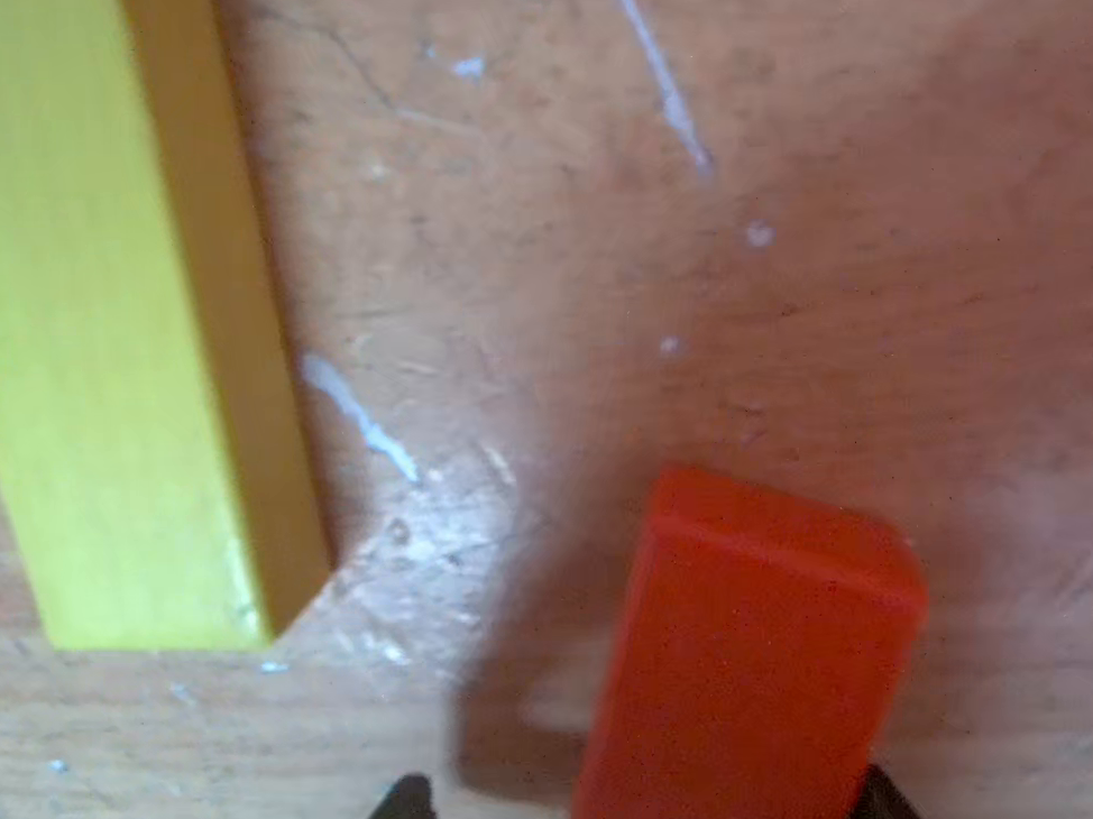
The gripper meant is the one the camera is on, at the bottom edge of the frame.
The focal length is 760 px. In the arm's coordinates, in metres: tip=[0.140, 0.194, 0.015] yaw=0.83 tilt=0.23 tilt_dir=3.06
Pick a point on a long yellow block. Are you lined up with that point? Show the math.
Long yellow block: at (48, 193)
Spot straight below the gripper: (644, 817)
Offset right in the picture: about -0.061 m
Offset up in the picture: about 0.071 m
Picture right, in the arm's axes = (cos(yaw), sin(yaw)) = (cos(0.83), sin(0.83)) = (0.675, 0.738)
Picture up, in the arm's axes = (-sin(yaw), cos(yaw)) = (-0.738, 0.675)
Move = offset right * picture right + offset up * picture up = -0.061 * (0.675, 0.738) + 0.071 * (-0.738, 0.675) = (-0.094, 0.003) m
Goal = tip + move = (0.140, 0.194) + (-0.094, 0.003) = (0.046, 0.197) m
Length of the move = sqrt((-0.094)^2 + 0.003^2) = 0.094 m
Lined up (within 0.02 m)? 0.094 >= 0.02, so no
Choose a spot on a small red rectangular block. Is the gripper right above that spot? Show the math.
Small red rectangular block: at (738, 728)
Spot straight below the gripper: (644, 817)
Offset right in the picture: about 0.011 m
Offset up in the picture: about 0.019 m
Picture right, in the arm's axes = (cos(yaw), sin(yaw)) = (cos(0.83), sin(0.83)) = (0.675, 0.738)
Picture up, in the arm's axes = (-sin(yaw), cos(yaw)) = (-0.738, 0.675)
Move = offset right * picture right + offset up * picture up = 0.011 * (0.675, 0.738) + 0.019 * (-0.738, 0.675) = (-0.007, 0.021) m
Goal = tip + move = (0.140, 0.194) + (-0.007, 0.021) = (0.133, 0.215) m
Length of the move = sqrt((-0.007)^2 + 0.021^2) = 0.022 m
Lined up (within 0.02 m)? 0.022 >= 0.02, so no
